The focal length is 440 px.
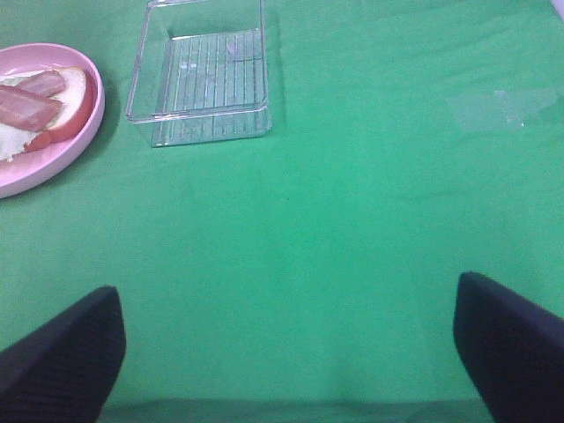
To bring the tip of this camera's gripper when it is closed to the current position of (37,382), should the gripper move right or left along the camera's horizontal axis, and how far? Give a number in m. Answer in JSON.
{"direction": "left", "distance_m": 0.045}

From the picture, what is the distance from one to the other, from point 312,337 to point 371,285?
0.061 metres

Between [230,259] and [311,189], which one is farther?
[311,189]

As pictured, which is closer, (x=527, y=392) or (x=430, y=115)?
(x=527, y=392)

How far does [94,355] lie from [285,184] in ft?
1.000

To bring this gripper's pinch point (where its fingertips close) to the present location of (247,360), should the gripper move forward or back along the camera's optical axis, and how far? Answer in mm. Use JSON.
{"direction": "forward", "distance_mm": 200}

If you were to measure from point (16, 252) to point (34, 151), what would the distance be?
107 millimetres

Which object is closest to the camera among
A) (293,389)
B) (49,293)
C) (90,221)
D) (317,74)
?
(293,389)

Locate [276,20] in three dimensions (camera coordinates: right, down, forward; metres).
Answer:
(-0.007, -0.211, 0.533)

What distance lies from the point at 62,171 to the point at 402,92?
346mm

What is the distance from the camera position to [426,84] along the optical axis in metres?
0.452

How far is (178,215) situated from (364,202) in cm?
16.5

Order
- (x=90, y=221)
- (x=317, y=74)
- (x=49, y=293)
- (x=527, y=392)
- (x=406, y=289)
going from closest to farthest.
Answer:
(x=527, y=392) → (x=406, y=289) → (x=49, y=293) → (x=90, y=221) → (x=317, y=74)

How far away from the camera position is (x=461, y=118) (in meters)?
0.423

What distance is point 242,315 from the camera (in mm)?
339

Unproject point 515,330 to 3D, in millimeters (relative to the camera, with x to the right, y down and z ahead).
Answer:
(49, 28, 93)

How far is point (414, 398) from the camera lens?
298 mm

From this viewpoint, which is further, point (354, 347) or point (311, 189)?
point (311, 189)

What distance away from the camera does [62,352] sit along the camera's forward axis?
3.53 inches

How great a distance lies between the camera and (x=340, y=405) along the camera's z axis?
0.300 m

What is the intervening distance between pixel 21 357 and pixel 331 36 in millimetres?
486

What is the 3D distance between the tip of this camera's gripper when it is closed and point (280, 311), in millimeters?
224

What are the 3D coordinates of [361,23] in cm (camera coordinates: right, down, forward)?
(9.2, -20.0, 51.5)

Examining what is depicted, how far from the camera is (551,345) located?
0.082m

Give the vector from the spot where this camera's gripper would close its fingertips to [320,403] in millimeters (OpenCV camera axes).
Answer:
(26, 110, 181)

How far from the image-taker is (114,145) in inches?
17.57

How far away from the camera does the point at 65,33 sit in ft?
1.834
